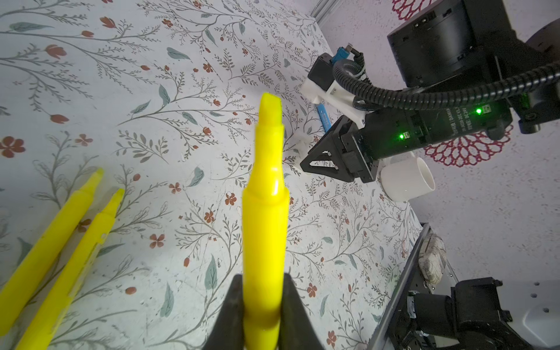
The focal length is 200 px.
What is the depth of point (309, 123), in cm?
39.5
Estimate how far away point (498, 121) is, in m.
0.166
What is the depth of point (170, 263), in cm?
18.5
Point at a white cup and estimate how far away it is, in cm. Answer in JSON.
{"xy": [407, 179], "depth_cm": 46.7}
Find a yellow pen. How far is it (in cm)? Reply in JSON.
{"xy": [41, 330], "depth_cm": 12.5}
